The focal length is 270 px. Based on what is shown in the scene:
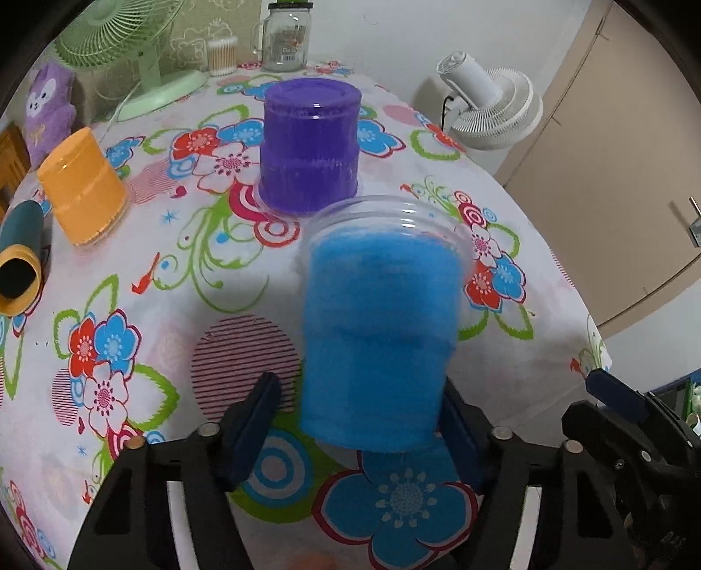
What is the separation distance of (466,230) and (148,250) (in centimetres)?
23.6

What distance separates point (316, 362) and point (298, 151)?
106 millimetres

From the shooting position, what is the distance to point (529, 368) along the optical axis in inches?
5.95

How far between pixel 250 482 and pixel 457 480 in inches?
4.14

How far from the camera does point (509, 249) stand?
196 millimetres

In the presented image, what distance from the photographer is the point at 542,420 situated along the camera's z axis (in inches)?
5.37

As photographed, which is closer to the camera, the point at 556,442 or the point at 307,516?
the point at 307,516

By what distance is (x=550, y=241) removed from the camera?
2.982ft

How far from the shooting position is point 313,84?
11.3 centimetres

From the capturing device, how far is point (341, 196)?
161 mm

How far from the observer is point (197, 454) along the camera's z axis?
6.1cm

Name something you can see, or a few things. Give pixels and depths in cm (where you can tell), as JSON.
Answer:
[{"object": "glass jar", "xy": [285, 40]}, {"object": "green fan", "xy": [126, 48]}, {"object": "plush toy", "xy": [46, 109]}, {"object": "orange cup", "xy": [81, 192]}, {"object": "blue cup", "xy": [381, 329], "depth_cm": 8.7}, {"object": "flowered tablecloth", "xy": [131, 272], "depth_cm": 13.2}]

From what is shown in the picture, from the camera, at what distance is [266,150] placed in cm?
13.0

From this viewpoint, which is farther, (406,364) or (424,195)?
(424,195)

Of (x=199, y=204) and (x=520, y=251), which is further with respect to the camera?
(x=520, y=251)

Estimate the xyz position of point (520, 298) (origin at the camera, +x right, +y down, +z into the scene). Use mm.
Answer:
(126, -6, 175)

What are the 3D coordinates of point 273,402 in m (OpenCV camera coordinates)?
(-0.033, 0.040, 0.103)
